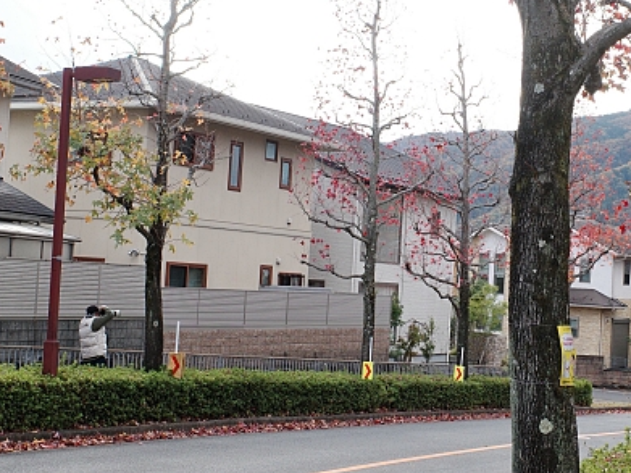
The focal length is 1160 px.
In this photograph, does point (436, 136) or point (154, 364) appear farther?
point (436, 136)

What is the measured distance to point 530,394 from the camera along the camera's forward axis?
22.0 feet

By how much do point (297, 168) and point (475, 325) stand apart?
12.0 meters

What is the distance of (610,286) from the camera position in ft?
209

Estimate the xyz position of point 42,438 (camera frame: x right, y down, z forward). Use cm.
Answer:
(-380, 285, 1712)

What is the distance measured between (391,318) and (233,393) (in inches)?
830

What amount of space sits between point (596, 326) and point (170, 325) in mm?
34297

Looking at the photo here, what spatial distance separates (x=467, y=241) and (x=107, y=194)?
1262 cm

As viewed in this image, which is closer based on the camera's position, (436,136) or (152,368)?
(152,368)

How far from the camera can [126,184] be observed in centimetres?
2158

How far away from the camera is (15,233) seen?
3048cm

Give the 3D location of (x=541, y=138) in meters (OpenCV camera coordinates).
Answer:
(1.33, -0.58, 6.71)

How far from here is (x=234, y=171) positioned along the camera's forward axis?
36951mm

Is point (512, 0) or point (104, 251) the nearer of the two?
point (512, 0)

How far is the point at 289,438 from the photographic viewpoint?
1966 centimetres

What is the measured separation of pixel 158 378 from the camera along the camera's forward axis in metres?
19.7

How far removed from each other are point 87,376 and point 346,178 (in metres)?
14.7

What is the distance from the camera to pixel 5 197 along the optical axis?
105 ft

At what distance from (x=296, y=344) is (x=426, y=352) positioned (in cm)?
671

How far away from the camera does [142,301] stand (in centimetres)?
3233

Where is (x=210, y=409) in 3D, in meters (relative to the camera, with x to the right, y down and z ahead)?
(-1.79, 3.02, 20.79)

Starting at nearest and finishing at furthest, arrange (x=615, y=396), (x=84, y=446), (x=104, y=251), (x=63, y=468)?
(x=63, y=468)
(x=84, y=446)
(x=104, y=251)
(x=615, y=396)

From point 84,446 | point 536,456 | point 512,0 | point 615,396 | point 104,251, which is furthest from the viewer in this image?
point 615,396
